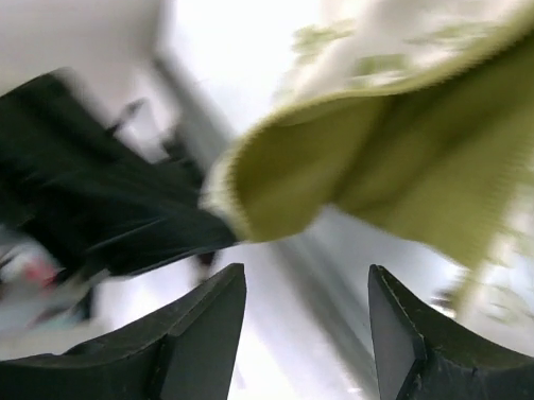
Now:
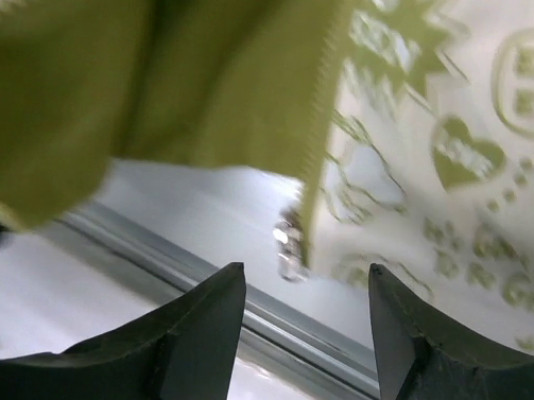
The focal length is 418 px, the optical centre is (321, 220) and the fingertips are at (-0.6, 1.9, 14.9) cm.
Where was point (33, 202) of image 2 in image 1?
[267, 223]
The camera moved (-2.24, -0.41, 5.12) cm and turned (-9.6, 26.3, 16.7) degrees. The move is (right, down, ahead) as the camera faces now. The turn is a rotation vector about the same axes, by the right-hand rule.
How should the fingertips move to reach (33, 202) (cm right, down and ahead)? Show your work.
Match in image 1: (267, 223)
Lens distortion: too large to triangulate
Estimated depth ≈ 14.2 cm
Right of the camera = (x − centre x) × depth / focal length = (33 − 321) × 14.2 / 418 = -9.8 cm
Down from the camera = (y − centre y) × depth / focal length = (202 − 220) × 14.2 / 418 = -0.6 cm
Offset = (right, down, depth) − fingertips = (-9.8, -0.6, 14.2) − (-0.6, 1.9, 14.9) = (-9.2, -2.5, -0.7) cm
If I closed now, would that point be between the fingertips? no
